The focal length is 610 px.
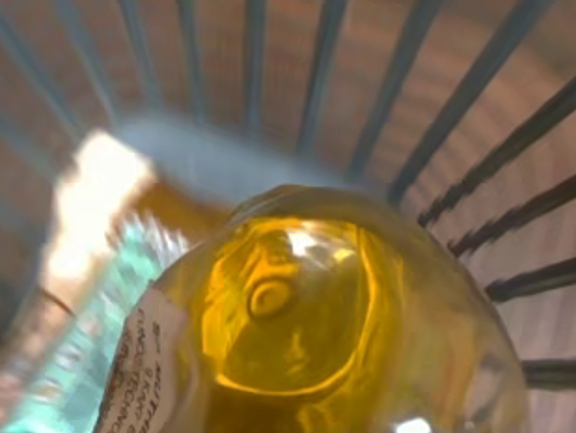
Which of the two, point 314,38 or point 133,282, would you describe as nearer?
point 314,38

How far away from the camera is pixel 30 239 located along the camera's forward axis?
0.354 metres

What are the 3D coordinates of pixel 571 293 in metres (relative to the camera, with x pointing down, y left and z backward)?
(0.026, -0.094, -0.201)

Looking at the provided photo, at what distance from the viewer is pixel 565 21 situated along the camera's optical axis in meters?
0.209

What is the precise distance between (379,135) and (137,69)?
0.148m

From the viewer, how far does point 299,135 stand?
0.366 metres

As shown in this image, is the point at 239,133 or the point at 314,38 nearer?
the point at 314,38

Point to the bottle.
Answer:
(302, 331)

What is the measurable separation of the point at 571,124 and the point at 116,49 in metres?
0.237

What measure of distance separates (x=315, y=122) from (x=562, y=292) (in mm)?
179

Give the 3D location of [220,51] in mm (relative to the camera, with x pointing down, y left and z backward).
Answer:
(-86, 35, -318)

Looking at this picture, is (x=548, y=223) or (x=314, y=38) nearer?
(x=548, y=223)

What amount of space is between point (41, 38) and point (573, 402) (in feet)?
0.896

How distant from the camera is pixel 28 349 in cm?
32.1

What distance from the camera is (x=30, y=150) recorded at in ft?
1.069

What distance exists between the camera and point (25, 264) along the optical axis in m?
0.353

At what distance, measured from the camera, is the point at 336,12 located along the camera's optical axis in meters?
0.261

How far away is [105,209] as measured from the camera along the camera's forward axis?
368mm
